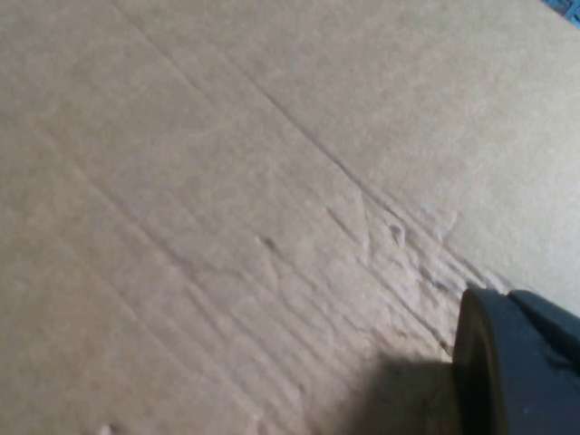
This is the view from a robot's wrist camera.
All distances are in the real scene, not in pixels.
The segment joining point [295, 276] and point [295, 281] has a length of 0.1 cm.
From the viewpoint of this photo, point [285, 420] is 10.0 cm away.
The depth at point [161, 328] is 10.1 cm.
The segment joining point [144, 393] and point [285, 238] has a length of 4.1 cm.
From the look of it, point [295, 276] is 11.3 cm from the camera.
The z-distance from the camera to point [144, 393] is 9.6 cm.
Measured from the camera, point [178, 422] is 9.5 cm away.
